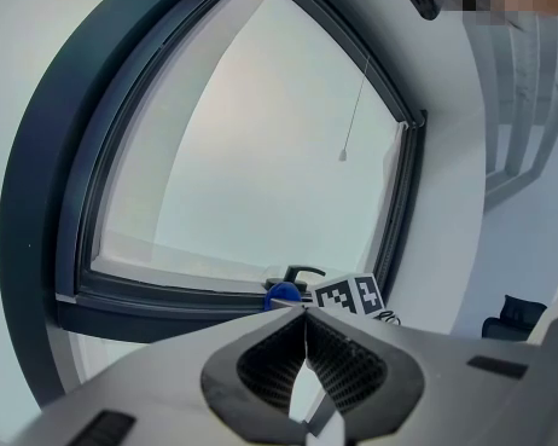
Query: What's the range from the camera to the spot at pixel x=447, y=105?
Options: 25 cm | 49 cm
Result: 49 cm
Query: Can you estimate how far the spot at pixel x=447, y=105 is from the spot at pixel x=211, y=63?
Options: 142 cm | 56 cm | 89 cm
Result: 89 cm
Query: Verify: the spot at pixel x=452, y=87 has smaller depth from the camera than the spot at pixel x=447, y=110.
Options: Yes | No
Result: Yes
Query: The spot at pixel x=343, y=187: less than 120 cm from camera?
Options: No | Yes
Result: Yes
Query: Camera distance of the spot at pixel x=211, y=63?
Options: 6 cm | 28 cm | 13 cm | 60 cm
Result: 28 cm
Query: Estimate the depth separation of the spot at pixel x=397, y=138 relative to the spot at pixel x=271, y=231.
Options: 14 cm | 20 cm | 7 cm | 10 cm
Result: 20 cm
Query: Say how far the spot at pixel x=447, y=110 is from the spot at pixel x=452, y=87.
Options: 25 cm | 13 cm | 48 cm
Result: 13 cm
